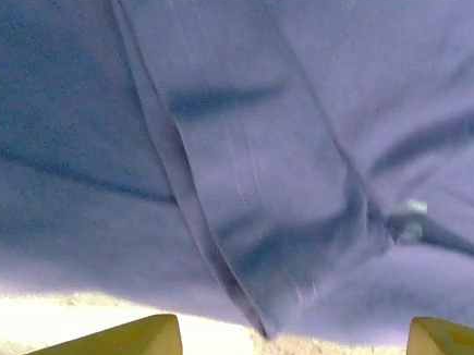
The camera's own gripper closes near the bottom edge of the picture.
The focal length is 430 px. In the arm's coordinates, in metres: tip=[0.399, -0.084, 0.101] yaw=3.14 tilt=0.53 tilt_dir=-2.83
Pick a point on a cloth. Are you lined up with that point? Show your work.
Cloth: at (337, 132)
Going straight down, the gripper lands at: (186, 209)
Error right in the picture ≈ 0.069 m
Error up in the picture ≈ 0.024 m
Picture right, in the arm's axes = (cos(yaw), sin(yaw)) = (cos(3.14), sin(3.14)) = (-1.000, 0.002)
Picture up, in the arm's axes = (-sin(yaw), cos(yaw)) = (-0.002, -1.000)
Move = error right * picture right + error up * picture up = 0.069 * (-1.000, 0.002) + 0.024 * (-0.002, -1.000) = (-0.069, -0.024) m
Goal = tip + move = (0.399, -0.084) + (-0.069, -0.024) = (0.330, -0.108) m
Length of the move = sqrt((-0.069)^2 + (-0.024)^2) = 0.073 m
Lined up (within 0.02 m)? 0.073 >= 0.02, so no
